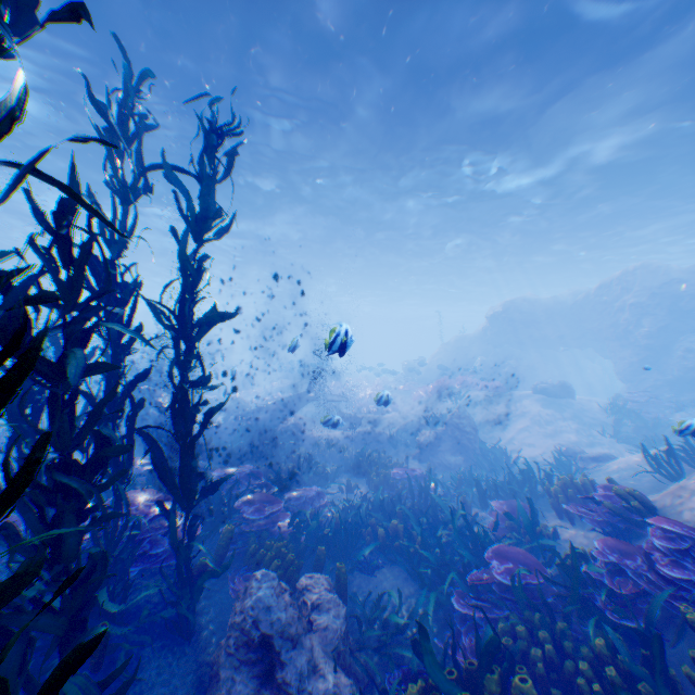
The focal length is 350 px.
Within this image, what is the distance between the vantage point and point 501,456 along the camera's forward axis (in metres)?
13.6

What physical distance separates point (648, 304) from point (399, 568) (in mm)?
22121

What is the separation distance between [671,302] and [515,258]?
39.8 feet

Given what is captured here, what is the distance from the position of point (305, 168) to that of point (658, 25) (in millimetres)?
11902

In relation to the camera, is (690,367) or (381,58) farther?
(690,367)

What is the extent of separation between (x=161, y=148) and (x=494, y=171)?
14.3 m

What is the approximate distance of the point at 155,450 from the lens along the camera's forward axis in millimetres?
4289

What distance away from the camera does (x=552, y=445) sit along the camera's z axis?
14.9 metres

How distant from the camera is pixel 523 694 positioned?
3.79 meters

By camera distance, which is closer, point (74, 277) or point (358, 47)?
point (74, 277)

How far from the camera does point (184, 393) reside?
4.41 m

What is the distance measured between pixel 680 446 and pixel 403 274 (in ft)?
94.7

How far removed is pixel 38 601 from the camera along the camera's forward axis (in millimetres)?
2689

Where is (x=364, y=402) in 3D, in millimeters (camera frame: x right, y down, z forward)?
(1408, 4586, 29062)

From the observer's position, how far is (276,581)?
4.45m

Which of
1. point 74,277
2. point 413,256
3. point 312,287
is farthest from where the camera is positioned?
point 312,287

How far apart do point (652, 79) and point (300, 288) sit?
1415 inches

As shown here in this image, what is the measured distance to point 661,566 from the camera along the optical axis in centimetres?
436

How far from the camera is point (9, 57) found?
6.01 ft

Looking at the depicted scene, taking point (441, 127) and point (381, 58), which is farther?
point (441, 127)

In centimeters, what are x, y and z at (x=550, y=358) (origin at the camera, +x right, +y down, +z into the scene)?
(1649, 93, 2830)

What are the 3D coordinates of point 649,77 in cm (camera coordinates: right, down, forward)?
(911, -813, 1047)

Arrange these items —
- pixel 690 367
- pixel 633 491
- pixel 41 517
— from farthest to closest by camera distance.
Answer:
pixel 690 367 → pixel 633 491 → pixel 41 517
